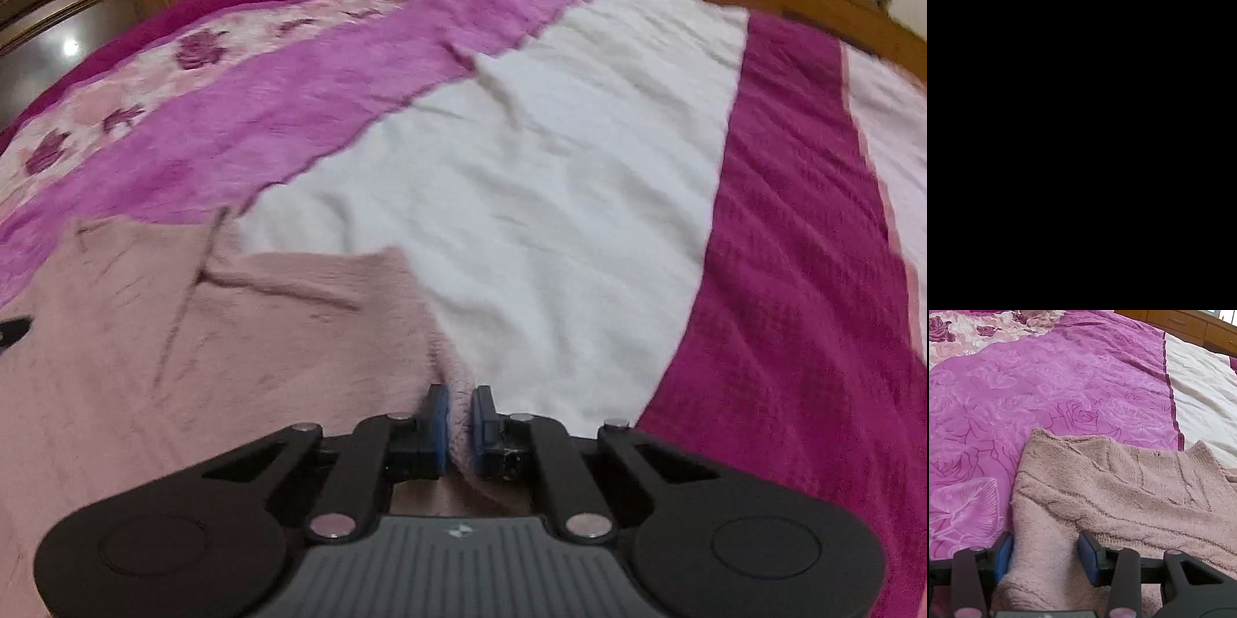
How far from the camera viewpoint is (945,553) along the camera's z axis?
0.116 meters

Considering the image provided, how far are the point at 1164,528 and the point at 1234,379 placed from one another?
0.814m

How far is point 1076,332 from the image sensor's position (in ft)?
2.603

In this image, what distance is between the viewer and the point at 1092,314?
3.066ft

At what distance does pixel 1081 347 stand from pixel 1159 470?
0.536m

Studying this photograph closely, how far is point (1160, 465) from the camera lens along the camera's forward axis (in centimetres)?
25.2

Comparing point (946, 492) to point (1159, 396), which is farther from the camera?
point (1159, 396)

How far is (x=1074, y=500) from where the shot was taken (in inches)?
6.41

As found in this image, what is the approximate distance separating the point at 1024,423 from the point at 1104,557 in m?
0.177

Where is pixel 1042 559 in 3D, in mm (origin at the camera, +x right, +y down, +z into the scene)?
(-18, 45, 120)

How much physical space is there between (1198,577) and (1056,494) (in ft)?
0.347

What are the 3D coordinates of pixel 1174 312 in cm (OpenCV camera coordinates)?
(80.5, -125.5, 186.6)

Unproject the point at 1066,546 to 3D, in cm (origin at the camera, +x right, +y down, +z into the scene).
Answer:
(-0.8, 4.4, 13.7)

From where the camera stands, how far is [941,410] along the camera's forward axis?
266mm

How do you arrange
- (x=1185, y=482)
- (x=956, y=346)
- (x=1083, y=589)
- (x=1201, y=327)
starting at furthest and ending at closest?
(x=1201, y=327) > (x=956, y=346) > (x=1185, y=482) > (x=1083, y=589)

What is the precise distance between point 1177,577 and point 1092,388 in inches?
14.20

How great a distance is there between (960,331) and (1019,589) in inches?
29.23

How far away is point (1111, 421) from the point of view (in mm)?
325

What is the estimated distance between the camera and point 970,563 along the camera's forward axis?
82 mm

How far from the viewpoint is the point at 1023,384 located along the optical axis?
14.13 inches

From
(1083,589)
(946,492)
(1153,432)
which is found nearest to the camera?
(1083,589)

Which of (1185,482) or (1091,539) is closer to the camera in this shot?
(1091,539)
